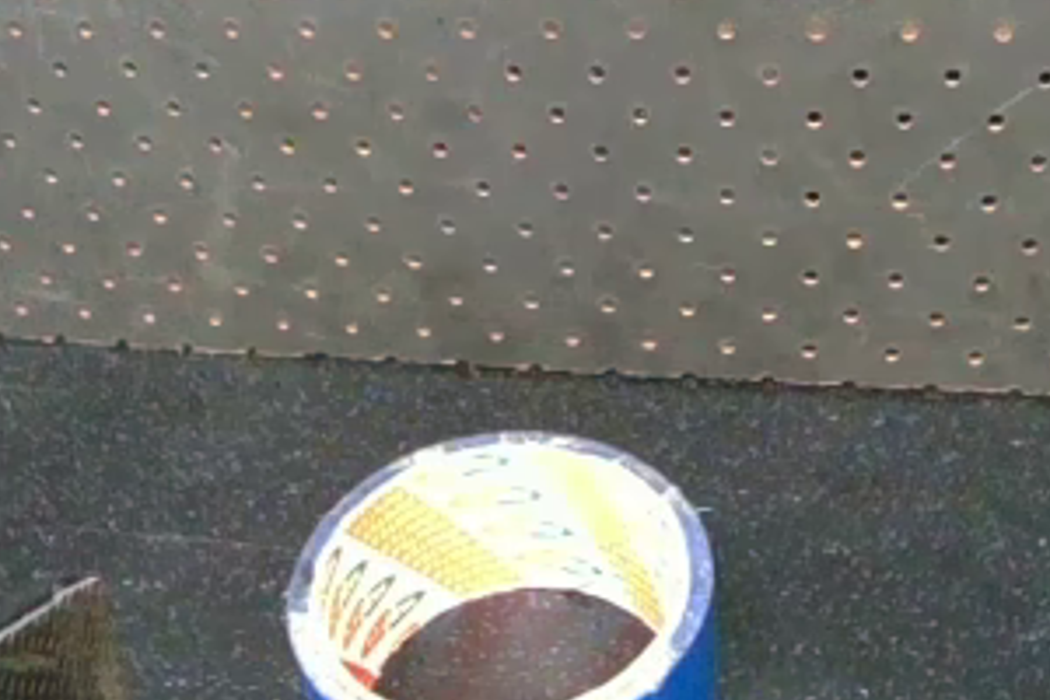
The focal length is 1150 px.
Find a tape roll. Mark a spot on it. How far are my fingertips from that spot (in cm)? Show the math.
Where the fingertips would meet: pixel (648, 591), depth ≈ 9.9 cm
Tape roll: pixel (505, 561), depth ≈ 29.8 cm
Forward = object depth - fingertip depth = 29.8 - 9.9 = 19.9 cm
Right of the fingertips ≈ -3.6 cm
Down from the fingertips ≈ 5.4 cm
Total distance = √(forward² + right² + down²) = √(19.9² + (-3.6)² + 5.4²) = 20.9 cm
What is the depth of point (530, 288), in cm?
37.6
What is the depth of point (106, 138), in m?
0.382
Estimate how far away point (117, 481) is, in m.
0.352
